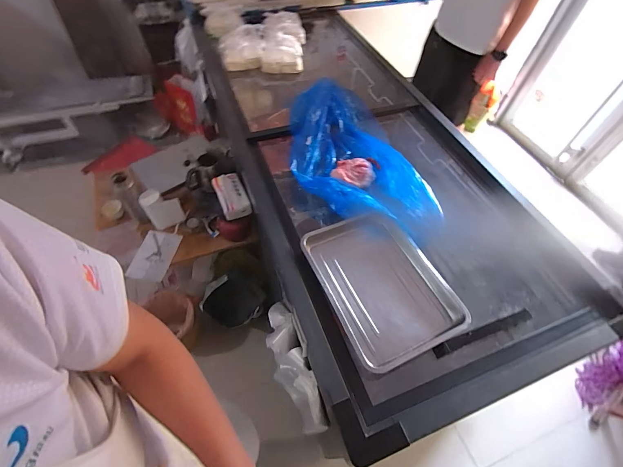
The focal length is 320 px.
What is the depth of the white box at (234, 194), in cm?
114.7
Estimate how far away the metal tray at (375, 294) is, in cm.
82.3
